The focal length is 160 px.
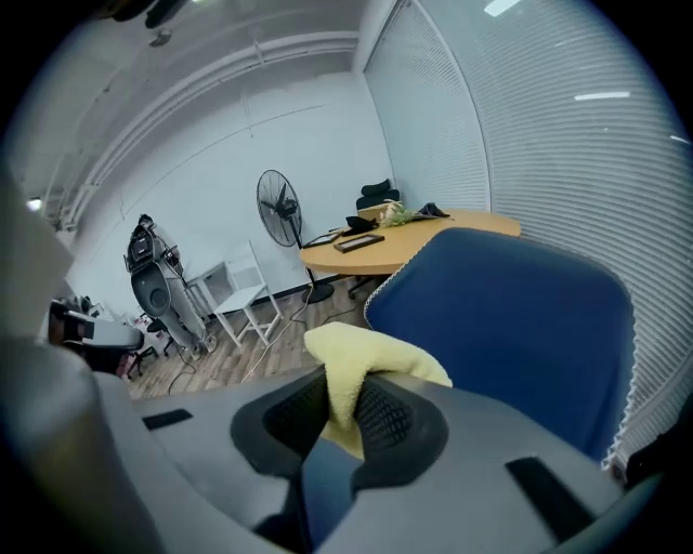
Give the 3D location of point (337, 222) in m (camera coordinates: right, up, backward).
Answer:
(-0.112, 0.725, -1.842)

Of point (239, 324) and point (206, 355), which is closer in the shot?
point (206, 355)

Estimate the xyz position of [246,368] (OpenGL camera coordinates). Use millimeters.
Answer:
(-793, -666, -1085)

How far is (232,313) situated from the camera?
2.03m

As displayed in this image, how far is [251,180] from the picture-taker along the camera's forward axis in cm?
148.2

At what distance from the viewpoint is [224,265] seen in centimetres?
172.1

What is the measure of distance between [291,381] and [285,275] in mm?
2091

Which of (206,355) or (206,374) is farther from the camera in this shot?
(206,355)

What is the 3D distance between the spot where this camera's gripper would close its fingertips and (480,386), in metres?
0.18

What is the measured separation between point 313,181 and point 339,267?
5.406 ft

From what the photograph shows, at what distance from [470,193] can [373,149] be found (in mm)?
1301

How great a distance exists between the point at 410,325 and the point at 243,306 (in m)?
1.23

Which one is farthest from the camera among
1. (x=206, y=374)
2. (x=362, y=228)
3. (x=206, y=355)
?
(x=206, y=355)

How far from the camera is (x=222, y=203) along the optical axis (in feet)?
4.97

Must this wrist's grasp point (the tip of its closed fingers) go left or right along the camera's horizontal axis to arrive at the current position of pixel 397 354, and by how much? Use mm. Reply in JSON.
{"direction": "right", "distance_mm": 39}

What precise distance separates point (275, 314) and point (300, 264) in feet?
2.22

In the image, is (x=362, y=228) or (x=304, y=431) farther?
(x=362, y=228)

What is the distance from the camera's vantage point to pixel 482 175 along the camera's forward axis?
603 mm

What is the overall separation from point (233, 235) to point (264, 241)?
1.329 feet

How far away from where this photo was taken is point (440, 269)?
0.725 feet

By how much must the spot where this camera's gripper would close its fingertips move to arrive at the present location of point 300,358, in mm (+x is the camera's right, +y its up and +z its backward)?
(-328, -487, -991)

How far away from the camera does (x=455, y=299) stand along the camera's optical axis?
193mm

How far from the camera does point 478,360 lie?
0.15 m

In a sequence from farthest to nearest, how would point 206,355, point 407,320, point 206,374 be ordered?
point 206,355, point 206,374, point 407,320

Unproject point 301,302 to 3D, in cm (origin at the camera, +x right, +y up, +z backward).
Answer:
(-52.5, -21.4, -184.6)

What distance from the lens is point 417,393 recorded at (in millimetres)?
66

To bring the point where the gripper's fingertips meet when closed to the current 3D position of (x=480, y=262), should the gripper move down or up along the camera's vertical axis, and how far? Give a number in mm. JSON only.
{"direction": "up", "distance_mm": 79}
